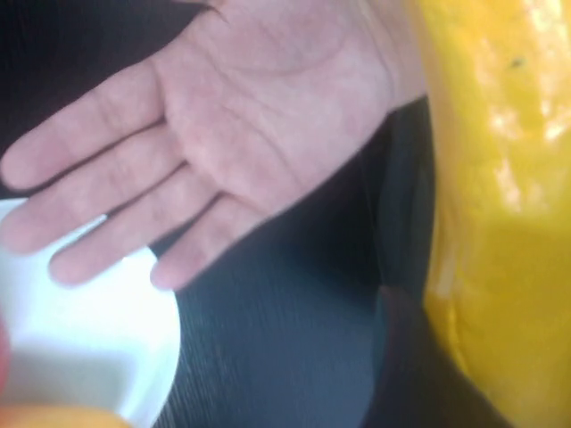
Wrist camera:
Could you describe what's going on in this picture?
An open human hand is held palm up over a dark surface, with part of a white dish below its fingertips. A large, shiny yellow object fills the right side, close to the camera. Bits of something red and something orange-yellow show at the lower left edge.
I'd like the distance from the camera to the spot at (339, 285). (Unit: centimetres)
49.3
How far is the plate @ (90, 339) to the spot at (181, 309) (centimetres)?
6.9
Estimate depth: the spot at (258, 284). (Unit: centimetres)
44.1
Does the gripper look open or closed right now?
Can't tell; its jaws aren't clearly visible
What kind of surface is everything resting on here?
It looks like a dark, nearly black tabletop.
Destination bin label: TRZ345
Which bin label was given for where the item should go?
TRZ345
